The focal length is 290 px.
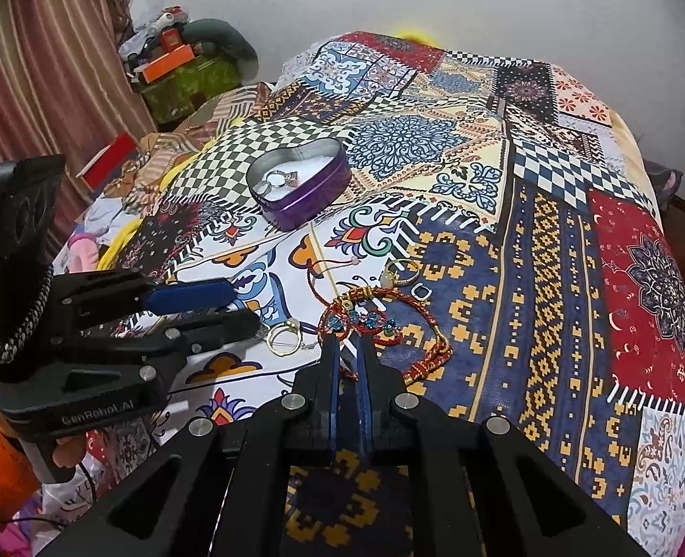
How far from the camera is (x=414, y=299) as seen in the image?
157 millimetres

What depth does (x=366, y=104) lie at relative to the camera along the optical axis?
0.450 m

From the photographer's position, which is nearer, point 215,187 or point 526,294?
point 526,294

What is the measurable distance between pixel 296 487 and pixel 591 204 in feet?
1.027

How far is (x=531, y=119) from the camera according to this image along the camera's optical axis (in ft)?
1.088

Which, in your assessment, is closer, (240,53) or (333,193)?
(333,193)

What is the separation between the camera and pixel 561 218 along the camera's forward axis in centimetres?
19.2

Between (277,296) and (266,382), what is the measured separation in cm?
5.7

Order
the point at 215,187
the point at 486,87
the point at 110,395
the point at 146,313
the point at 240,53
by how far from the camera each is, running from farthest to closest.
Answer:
the point at 240,53
the point at 486,87
the point at 215,187
the point at 146,313
the point at 110,395

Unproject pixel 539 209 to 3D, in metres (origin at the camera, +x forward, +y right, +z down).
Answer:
(0.198, 0.162, -0.056)

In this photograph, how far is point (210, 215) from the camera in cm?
29.6

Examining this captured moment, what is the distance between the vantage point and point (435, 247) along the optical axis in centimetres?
17.8

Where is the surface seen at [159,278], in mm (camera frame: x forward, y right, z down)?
(246, -176, 1)

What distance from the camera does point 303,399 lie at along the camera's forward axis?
8.1 centimetres

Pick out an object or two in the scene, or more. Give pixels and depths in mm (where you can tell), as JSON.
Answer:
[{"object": "patchwork bedspread", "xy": [543, 242], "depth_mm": 182}, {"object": "gold ring", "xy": [283, 335]}, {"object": "red beaded bracelet", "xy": [376, 324]}, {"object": "curtain", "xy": [58, 59]}, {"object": "small silver ring", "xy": [421, 291]}]

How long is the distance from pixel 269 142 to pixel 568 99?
0.601 m

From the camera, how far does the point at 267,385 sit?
0.441 ft

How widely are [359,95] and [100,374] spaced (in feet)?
1.797
